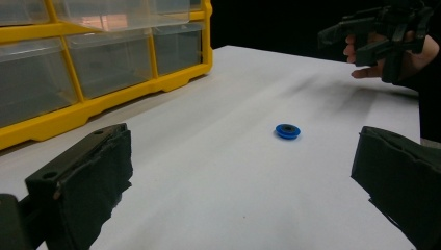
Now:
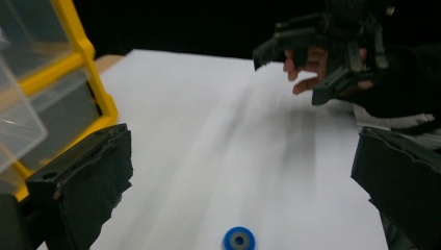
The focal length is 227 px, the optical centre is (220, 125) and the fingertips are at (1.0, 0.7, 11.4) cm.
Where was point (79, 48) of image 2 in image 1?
[205, 8]
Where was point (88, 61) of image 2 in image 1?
[207, 19]
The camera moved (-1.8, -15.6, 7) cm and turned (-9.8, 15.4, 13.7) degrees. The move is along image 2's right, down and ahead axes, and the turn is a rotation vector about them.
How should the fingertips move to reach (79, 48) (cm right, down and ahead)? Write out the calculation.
Same point in image 1: (205, 8)
Lens distortion: small
Without the rotation = (205, 8) rotated by (9.8, -15.4, -13.7) degrees = (97, -42)
Disparity in y = -42 − 48 = -90 px
Pixels from centre = -42 − 125 = -167 px
Depth = (focal length × move down − pixels from centre × move ahead) ÷ disparity = (227 × (-15.6) − (-167) × 7) ÷ (-90) = (-3541.2 − (-1169)) ÷ (-90) = -2372.2 ÷ (-90) = 26.4 cm
Right of the camera ≈ -16.6 cm
Down from the camera ≈ -9.0 cm
From the fingertips = (right, down, depth) − fingertips = (-16.6, -9.0, 26.4) − (1.0, 0.7, 11.4) = (-17.6, -9.7, 15.0) cm
Between the fingers? no
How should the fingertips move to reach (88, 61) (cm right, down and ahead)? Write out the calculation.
Same point in image 1: (207, 19)
Lens distortion: small
Without the rotation = (207, 19) rotated by (9.8, -15.4, -13.7) degrees = (103, -28)
Disparity in y = -28 − 61 = -89 px
Pixels from centre = -28 − 125 = -153 px
Depth = (focal length × move down − pixels from centre × move ahead) ÷ disparity = (227 × (-15.6) − (-153) × 7) ÷ (-89) = (-3541.2 − (-1071)) ÷ (-89) = -2470.2 ÷ (-89) = 27.8 cm
Right of the camera = (x − centre x) × depth ÷ focal length = (88 − 220) × 27.8 ÷ 227 = -16.2 cm
Down from the camera = (y − centre y) × depth ÷ focal length = (61 − 125) × 27.8 ÷ 227 = -7.8 cm
From the fingertips = (right, down, depth) − fingertips = (-16.2, -7.8, 27.8) − (1.0, 0.7, 11.4) = (-17.2, -8.5, 16.4) cm
Between the fingers? no
